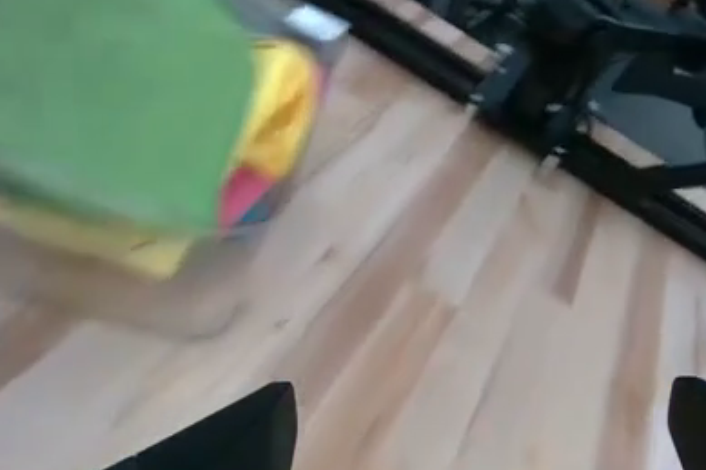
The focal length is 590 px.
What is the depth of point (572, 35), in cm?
57.9
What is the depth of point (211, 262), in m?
0.383
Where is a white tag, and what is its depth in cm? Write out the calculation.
Location: (309, 19)
Opposite edges: (292, 13), (340, 34)
Size in the image = √((340 − 292)² + (34 − 13)²) = 52 px
Real size ≈ 3.6 cm
Depth = focal length × real size ÷ size in the image = 590 × 3.6 ÷ 52 = 40.8 cm
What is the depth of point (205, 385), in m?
0.327
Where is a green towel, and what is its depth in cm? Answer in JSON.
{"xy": [88, 95], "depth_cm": 28.1}
